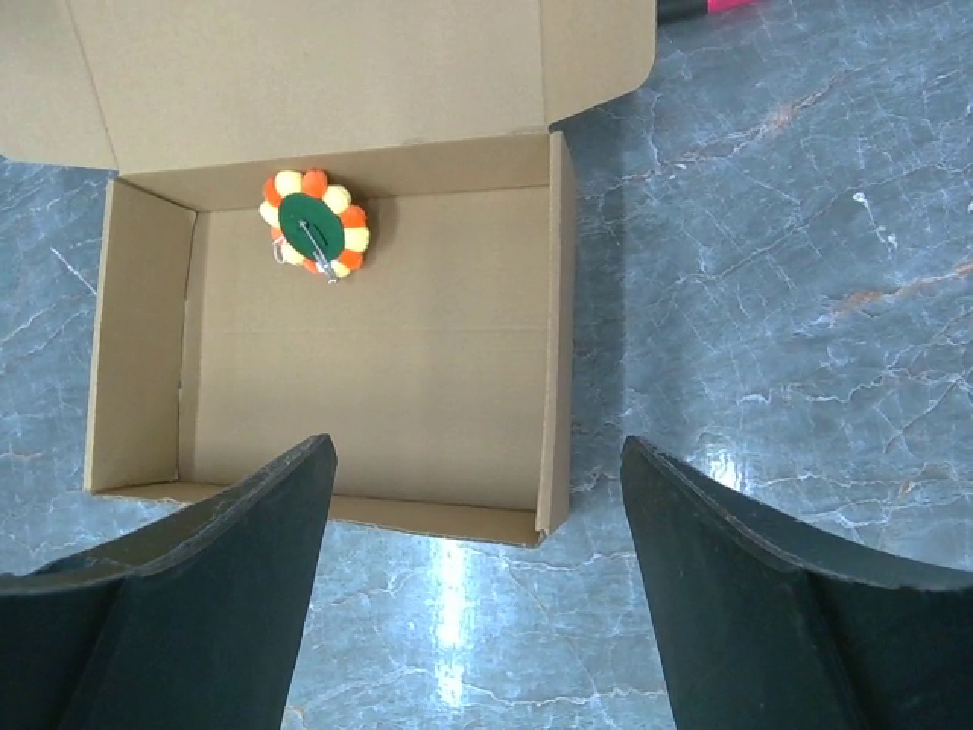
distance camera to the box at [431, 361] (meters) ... 0.337
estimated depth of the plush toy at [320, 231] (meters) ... 0.332
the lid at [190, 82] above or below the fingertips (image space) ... above
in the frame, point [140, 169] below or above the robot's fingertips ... above
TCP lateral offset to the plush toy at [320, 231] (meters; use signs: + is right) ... -0.088
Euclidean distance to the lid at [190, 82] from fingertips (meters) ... 0.258
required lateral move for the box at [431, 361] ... left
